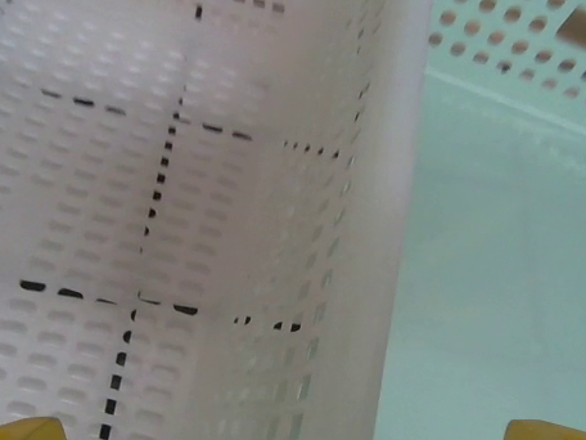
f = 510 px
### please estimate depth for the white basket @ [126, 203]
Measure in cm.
23.5 cm

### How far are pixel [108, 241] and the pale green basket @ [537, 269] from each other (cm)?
22.0 cm

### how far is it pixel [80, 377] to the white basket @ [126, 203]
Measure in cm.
8.1 cm

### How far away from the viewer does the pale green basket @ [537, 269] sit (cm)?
27.4 cm

